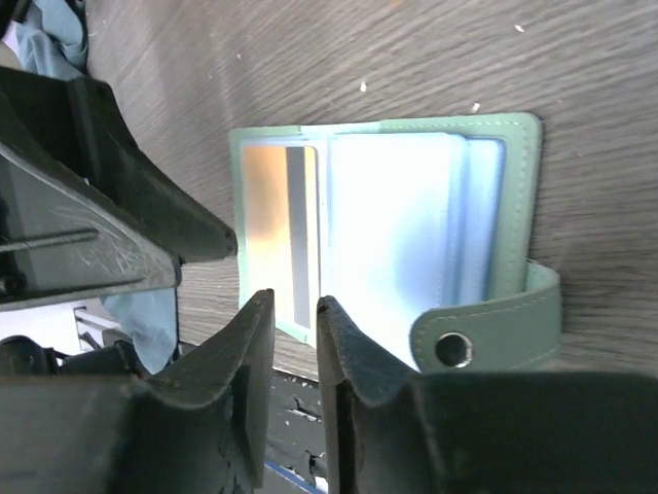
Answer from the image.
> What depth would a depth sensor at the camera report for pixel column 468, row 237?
146 mm, roughly.
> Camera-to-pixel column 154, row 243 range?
Estimated at 161 mm.
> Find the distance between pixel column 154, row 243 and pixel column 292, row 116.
I'd say 89 mm.
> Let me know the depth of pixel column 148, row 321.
Estimated at 393 mm.
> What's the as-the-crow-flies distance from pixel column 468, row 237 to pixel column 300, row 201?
Just about 88 mm.
